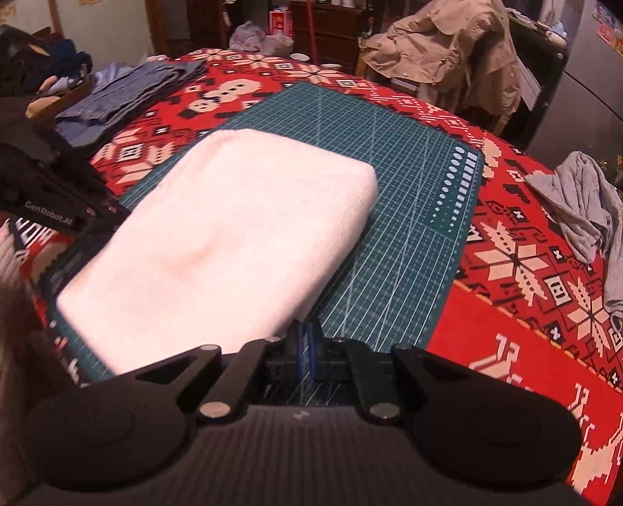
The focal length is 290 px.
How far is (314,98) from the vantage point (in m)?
0.370

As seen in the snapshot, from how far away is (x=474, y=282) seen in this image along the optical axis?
211mm

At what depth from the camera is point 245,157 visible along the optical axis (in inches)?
7.93

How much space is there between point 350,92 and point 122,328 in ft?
1.426

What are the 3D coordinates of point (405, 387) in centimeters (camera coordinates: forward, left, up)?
(6.8, -2.8, -3.5)

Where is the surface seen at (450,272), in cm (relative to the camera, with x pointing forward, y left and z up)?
(21.2, -12.2, -1.4)

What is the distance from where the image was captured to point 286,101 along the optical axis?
36.3cm

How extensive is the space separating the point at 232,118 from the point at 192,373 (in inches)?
13.41

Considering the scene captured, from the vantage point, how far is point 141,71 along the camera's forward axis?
0.399 m

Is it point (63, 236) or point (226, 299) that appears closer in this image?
point (226, 299)

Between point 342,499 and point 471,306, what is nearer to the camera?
point 342,499

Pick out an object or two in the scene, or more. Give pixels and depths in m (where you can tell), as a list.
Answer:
- red counter (526, 350): 0.173 m
- green mat (409, 234): 0.234 m
- folded white cloth (234, 234): 0.166 m
- grey garment (580, 210)

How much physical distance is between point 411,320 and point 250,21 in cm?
261.2

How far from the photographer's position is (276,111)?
34.3cm

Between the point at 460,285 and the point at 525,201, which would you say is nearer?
the point at 460,285

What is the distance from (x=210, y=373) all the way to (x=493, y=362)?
202 mm

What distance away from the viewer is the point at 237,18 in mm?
1648

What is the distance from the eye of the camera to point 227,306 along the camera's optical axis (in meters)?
0.128
